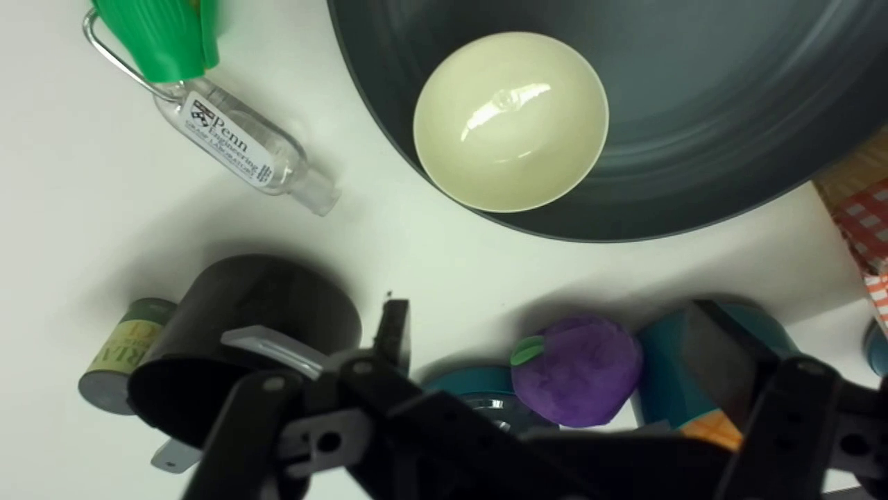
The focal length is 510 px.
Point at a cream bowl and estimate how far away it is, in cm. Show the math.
Pixel: (510, 115)
Endpoints: (422, 166), (599, 78)
Apparent size = sqrt((599 - 422)**2 + (166 - 78)**2) = 198 px
Real size ~ 8.2 cm
Depth = focal length * real size / apparent size = 510 * 8.2 / 198 = 21.1 cm
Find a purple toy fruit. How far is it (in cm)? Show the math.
Pixel: (574, 362)
Endpoints: (530, 337), (626, 401)
Apparent size = sqrt((626 - 530)**2 + (401 - 337)**2) = 115 px
Real size ~ 7.4 cm
Depth = focal length * real size / apparent size = 510 * 7.4 / 115 = 32.8 cm
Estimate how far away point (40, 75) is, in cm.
25.4
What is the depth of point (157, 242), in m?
0.322
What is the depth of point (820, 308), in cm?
35.5
